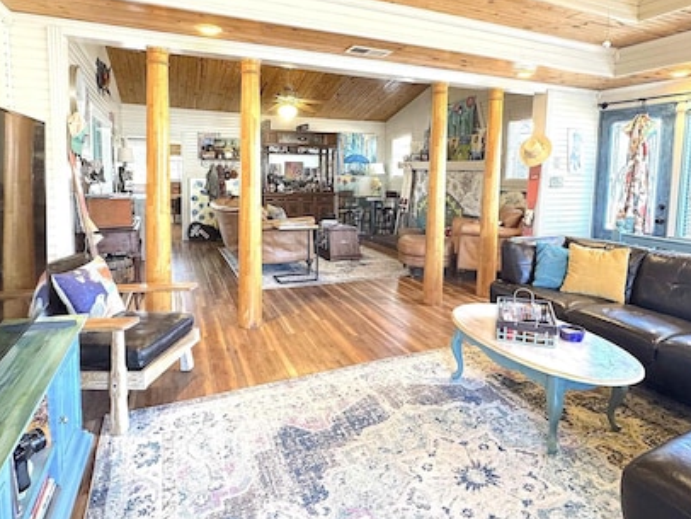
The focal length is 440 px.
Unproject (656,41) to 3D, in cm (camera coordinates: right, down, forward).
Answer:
(285, -201, 375)

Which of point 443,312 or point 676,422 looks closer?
point 676,422

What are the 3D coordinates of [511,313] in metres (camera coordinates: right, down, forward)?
(1.03, 0.32, 2.75)

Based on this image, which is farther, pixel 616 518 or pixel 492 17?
pixel 492 17

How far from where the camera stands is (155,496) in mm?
2096

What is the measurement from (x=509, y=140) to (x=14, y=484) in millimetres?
7171

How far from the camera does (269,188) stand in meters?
9.32

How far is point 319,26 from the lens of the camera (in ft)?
9.81

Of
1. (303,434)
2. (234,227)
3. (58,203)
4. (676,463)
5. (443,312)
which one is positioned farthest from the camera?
(234,227)

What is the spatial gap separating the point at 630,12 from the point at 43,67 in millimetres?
4362

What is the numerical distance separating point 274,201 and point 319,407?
6662 mm

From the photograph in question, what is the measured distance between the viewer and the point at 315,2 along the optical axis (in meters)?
2.94

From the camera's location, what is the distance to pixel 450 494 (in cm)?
209

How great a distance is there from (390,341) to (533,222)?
8.65ft

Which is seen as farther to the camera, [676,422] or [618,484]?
[676,422]

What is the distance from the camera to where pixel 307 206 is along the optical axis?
9.34 m

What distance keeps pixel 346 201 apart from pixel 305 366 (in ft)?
22.8

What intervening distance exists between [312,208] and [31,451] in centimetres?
810

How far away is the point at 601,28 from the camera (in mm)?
3404

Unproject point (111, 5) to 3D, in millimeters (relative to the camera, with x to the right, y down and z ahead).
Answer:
(-1507, -1647, 2712)

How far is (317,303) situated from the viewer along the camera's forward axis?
4.86 meters

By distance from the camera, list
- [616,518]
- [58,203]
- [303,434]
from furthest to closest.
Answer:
[58,203], [303,434], [616,518]

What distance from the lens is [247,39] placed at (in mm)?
3399
